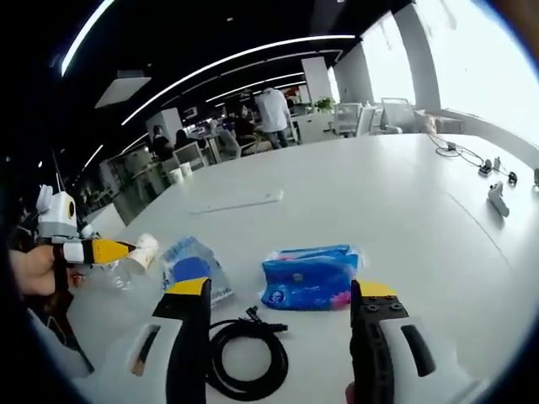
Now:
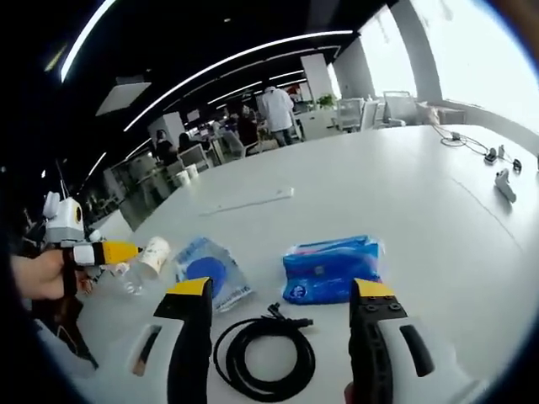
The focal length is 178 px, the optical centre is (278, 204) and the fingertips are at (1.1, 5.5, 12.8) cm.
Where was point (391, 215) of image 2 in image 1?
[377, 226]
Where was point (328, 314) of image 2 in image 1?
[304, 320]
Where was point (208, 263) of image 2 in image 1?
[194, 263]
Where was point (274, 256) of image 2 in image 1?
[257, 260]
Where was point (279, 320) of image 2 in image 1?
[256, 323]
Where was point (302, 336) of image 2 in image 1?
[277, 340]
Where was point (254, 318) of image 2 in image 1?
[232, 319]
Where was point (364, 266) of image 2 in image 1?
[343, 276]
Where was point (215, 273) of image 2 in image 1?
[199, 273]
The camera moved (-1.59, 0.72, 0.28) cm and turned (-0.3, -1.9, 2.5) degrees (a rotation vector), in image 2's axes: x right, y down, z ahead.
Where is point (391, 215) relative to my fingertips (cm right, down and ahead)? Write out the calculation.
In image 1: (377, 226)
Lens distortion: too large to triangulate
Estimated depth ≈ 28.6 cm
Right of the camera ≈ 21.1 cm
Down from the camera ≈ 2.2 cm
From the fingertips = (right, down, depth) - fingertips = (21.1, 2.2, 28.6) - (1.1, 5.5, 12.8) = (20.0, -3.3, 15.8) cm
Between the fingers? no
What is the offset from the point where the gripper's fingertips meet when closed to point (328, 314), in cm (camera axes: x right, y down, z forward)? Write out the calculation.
In image 1: (304, 320)
Lens distortion: too large to triangulate
Estimated depth ≈ 18.2 cm
Right of the camera ≈ 6.1 cm
Down from the camera ≈ 13.6 cm
From the fingertips = (right, down, depth) - fingertips = (6.1, 13.6, 18.2) - (1.1, 5.5, 12.8) = (5.0, 8.1, 5.4) cm
Between the fingers? no
